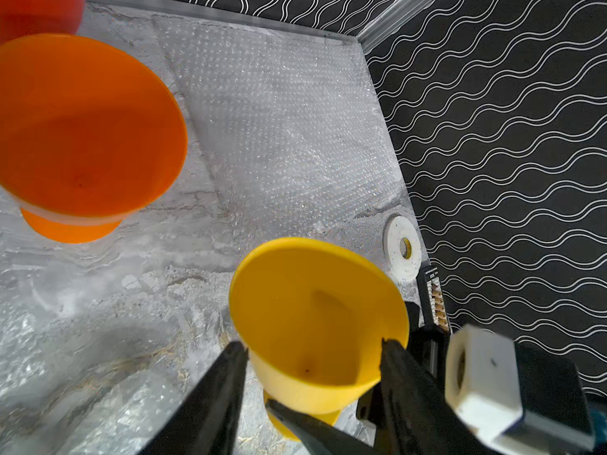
Fingertips to the bubble wrap near (x=78, y=335), what's the distance, in cm? Number only.
Answer:
25.0
